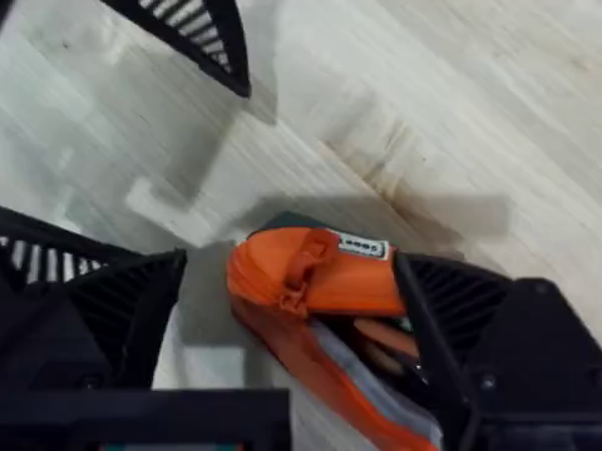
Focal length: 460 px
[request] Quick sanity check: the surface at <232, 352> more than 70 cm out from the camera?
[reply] nope
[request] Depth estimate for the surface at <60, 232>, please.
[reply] approximately 19.0 cm
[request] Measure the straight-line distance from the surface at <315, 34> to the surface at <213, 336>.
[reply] approximately 21.2 cm
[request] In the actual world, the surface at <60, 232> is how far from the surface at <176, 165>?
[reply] approximately 12.6 cm
